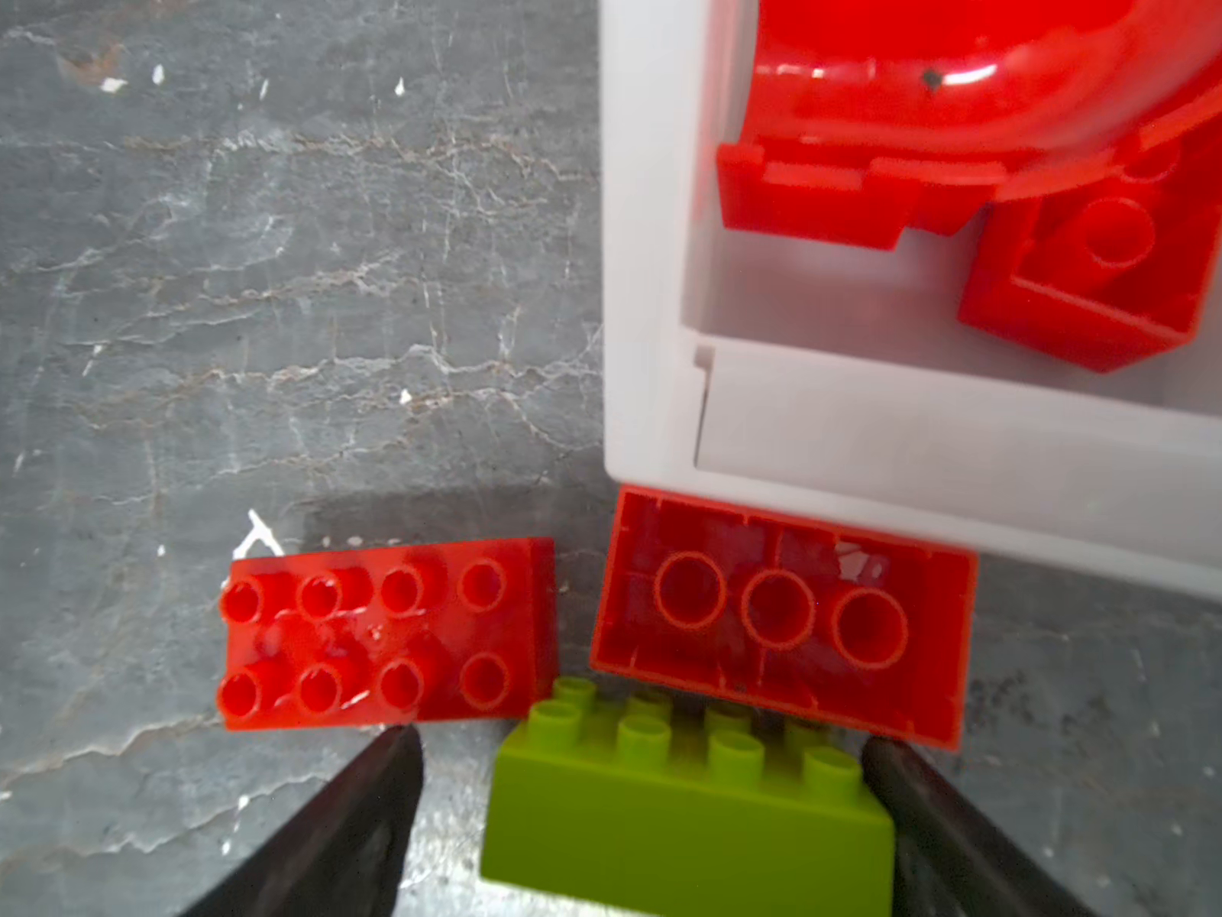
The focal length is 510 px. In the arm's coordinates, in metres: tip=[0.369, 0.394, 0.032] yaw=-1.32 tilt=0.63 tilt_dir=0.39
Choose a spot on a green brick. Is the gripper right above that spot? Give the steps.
Green brick: at (651, 810)
Going straight down, the gripper lands at: (636, 751)
Error right in the image ≈ 0.003 m
Error up in the image ≈ -0.004 m
Image right, in the arm's axes = (cos(yaw), sin(yaw)) = (cos(-1.32), sin(-1.32)) = (0.248, -0.969)
Image up, in the arm's axes = (-sin(yaw), cos(yaw)) = (0.969, 0.248)
Move = error right * image right + error up * image up = 0.003 * (0.248, -0.969) + (-0.004) * (0.969, 0.248) = (-0.003, -0.004) m
Target = tip + move = (0.369, 0.394) + (-0.003, -0.004) = (0.366, 0.390) m
Distance to move = sqrt((-0.003)^2 + (-0.004)^2) = 0.005 m
Lined up (within 0.02 m)? 0.005 < 0.02, so yes
